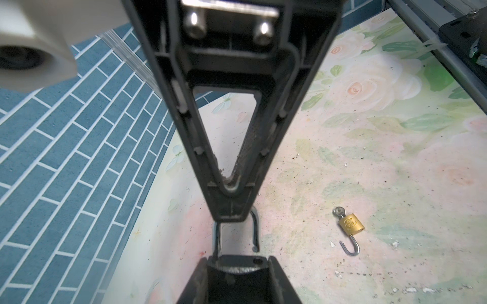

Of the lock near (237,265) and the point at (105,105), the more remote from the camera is the point at (105,105).
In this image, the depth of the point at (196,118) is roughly 6.2 centimeters.
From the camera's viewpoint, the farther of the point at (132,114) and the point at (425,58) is the point at (132,114).
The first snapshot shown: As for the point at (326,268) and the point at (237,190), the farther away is the point at (326,268).
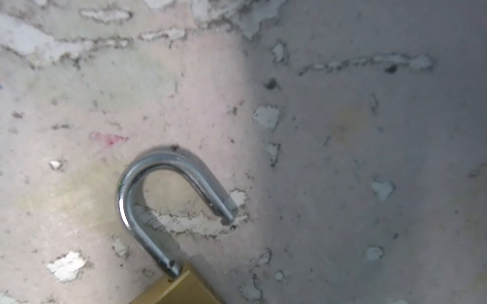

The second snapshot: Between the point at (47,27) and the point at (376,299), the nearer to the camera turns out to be the point at (47,27).
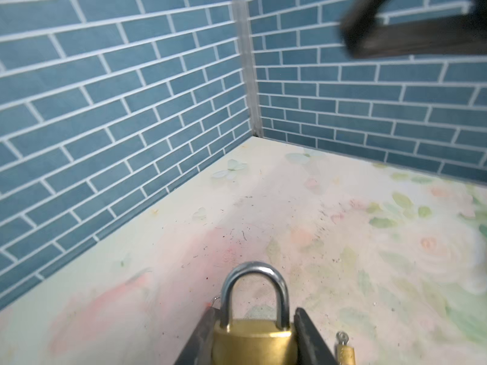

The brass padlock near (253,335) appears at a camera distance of 7.9 centimeters.
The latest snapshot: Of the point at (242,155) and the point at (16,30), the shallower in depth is the point at (16,30).
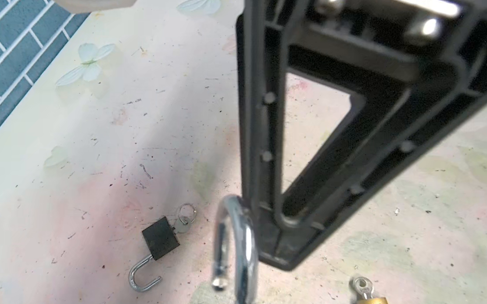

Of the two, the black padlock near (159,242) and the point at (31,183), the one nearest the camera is the black padlock near (159,242).
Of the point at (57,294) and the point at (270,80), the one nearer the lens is the point at (270,80).
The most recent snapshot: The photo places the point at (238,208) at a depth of 8.9 centimeters.
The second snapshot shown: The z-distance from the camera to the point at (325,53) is 8.6 centimeters.
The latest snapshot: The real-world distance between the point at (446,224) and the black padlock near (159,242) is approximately 24.8 centimeters.
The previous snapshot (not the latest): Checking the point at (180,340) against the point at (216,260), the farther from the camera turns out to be the point at (216,260).
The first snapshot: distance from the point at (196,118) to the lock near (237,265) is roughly 7.0 centimeters
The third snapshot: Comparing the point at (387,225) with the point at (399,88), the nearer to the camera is the point at (387,225).
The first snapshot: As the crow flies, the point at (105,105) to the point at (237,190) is 64.6 centimeters.
